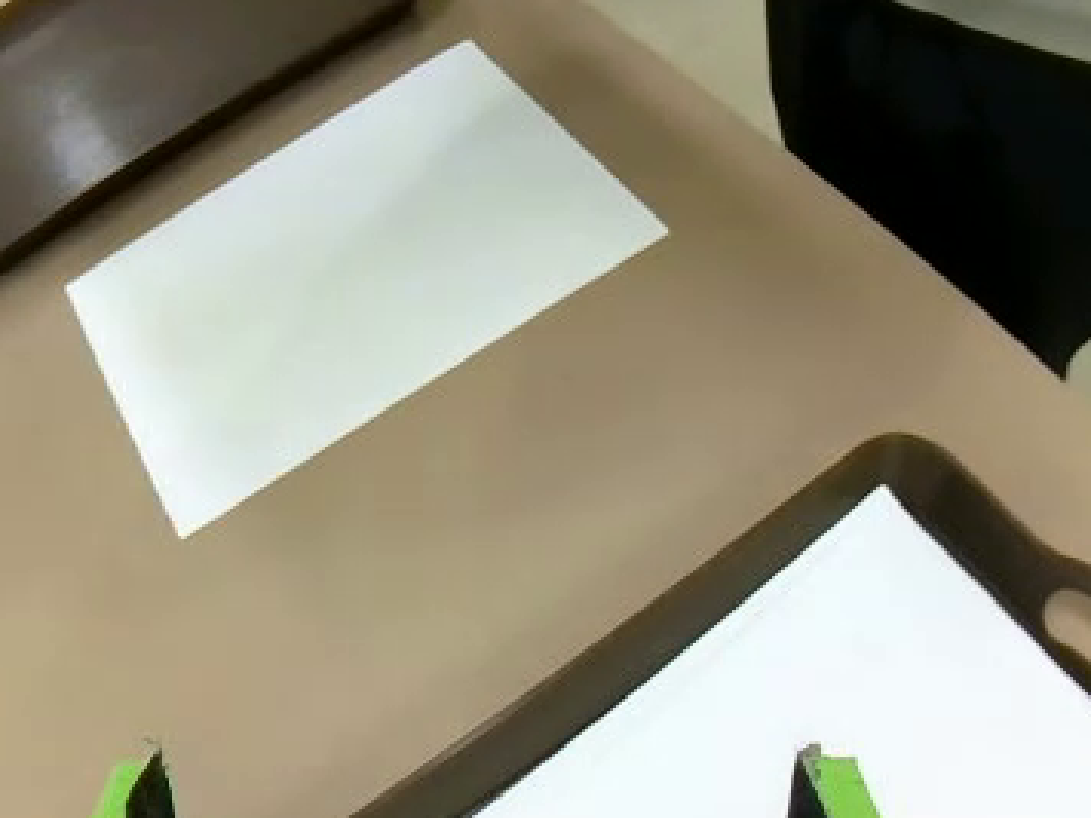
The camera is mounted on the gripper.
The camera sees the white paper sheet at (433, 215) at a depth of 60.5 cm.
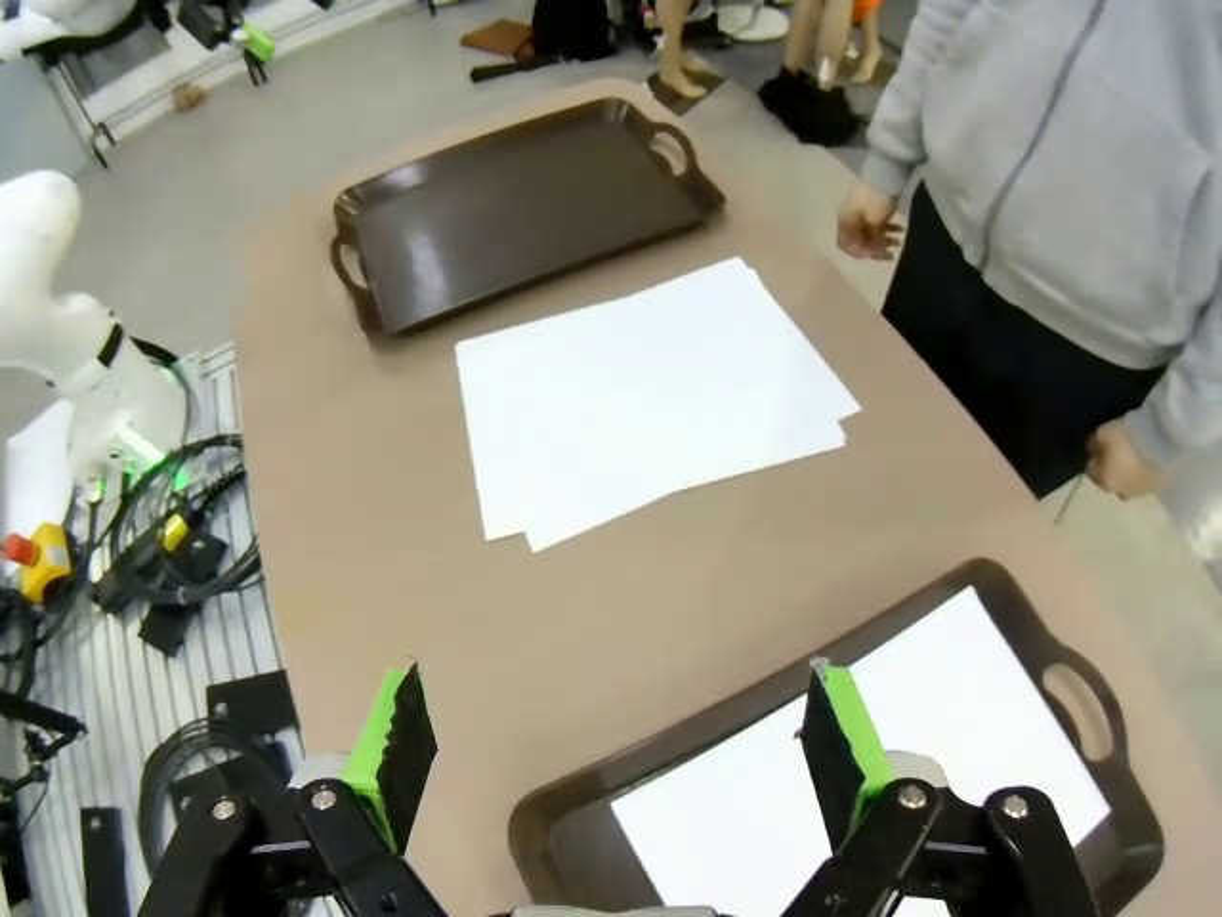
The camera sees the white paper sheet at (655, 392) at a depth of 58.6 cm.
